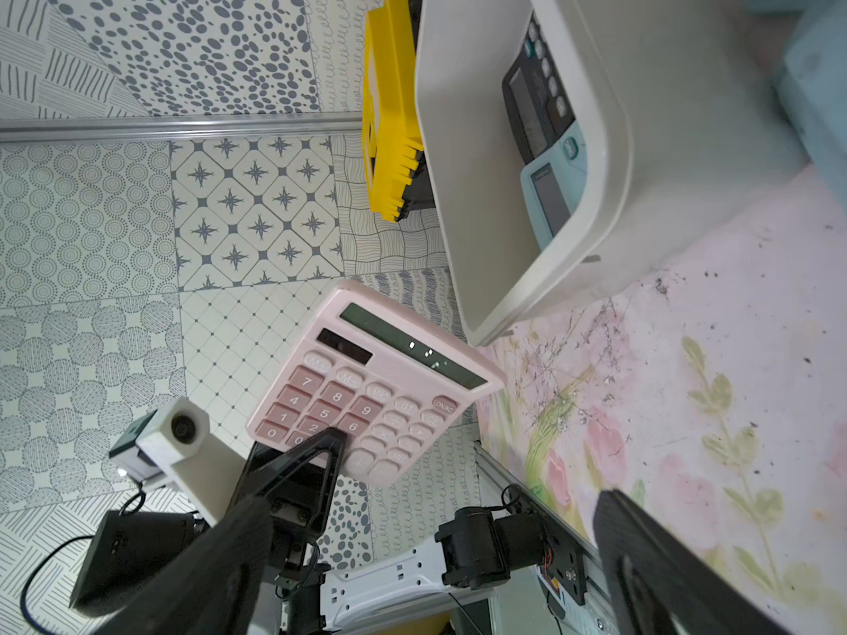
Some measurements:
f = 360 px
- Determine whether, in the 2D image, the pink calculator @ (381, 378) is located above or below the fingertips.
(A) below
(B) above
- (B)
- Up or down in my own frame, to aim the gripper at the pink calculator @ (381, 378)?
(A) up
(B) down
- (B)
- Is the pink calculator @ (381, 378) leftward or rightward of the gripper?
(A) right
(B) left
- (B)
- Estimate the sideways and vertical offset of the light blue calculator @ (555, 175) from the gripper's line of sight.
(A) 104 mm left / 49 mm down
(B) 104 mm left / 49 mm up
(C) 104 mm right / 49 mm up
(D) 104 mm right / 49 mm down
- (C)
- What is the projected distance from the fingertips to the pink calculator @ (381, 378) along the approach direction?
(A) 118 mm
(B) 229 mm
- (A)
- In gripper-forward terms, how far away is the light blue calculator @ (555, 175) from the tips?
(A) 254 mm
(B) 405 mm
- (A)
